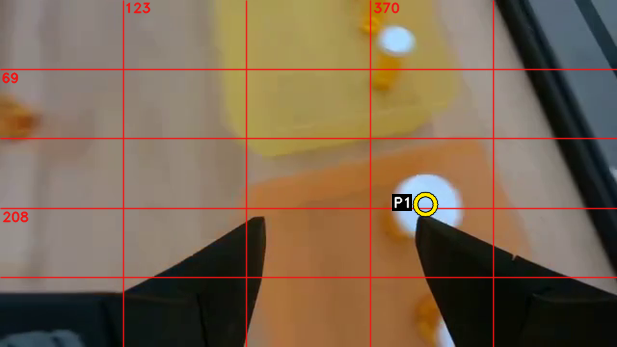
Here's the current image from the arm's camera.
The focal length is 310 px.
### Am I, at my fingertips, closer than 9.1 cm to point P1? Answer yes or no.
No.

